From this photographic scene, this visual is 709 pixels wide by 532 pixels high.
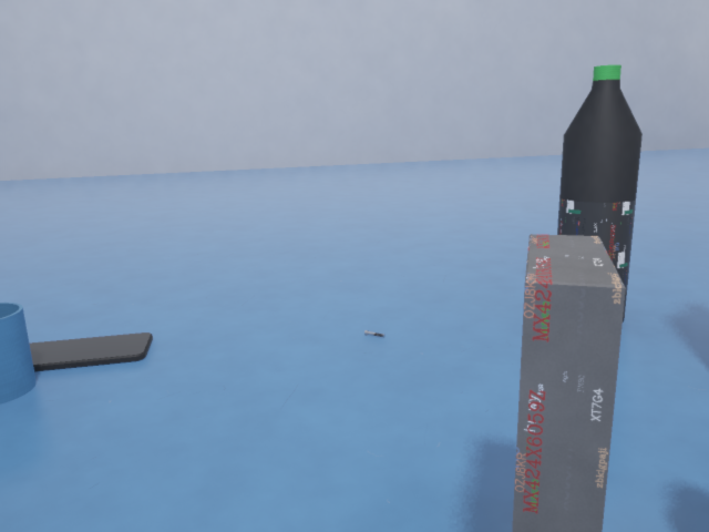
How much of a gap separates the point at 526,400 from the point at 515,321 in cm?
51.4

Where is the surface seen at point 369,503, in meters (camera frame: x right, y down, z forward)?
(0.010, 0.162, 0.381)

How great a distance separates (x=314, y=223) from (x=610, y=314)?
4.308 ft

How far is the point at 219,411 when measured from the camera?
0.510 meters

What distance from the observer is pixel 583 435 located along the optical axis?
22.1 cm

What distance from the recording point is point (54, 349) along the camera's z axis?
645 mm

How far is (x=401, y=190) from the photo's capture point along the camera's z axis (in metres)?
2.209

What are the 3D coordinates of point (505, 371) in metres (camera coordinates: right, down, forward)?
(0.156, 0.109, 0.577)

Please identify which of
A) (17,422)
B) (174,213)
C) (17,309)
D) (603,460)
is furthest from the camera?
(174,213)

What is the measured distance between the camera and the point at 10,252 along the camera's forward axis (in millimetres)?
1229

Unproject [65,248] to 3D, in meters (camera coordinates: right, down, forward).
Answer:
(-0.645, -0.038, 1.249)

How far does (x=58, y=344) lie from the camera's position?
662 millimetres

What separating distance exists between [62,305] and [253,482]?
57.3 centimetres

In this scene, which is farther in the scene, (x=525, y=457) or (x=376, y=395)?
(x=376, y=395)

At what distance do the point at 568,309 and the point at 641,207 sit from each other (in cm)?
160.3

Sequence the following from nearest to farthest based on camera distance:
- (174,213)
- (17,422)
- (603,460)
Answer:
(603,460) < (17,422) < (174,213)

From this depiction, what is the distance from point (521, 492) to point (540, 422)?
3.4 centimetres

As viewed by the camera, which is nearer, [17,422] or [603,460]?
[603,460]

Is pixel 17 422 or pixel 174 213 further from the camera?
pixel 174 213

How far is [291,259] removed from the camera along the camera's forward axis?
3.575 ft

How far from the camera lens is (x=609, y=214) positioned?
0.660 m

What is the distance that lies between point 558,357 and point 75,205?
2089 mm

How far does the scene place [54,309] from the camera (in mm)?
819
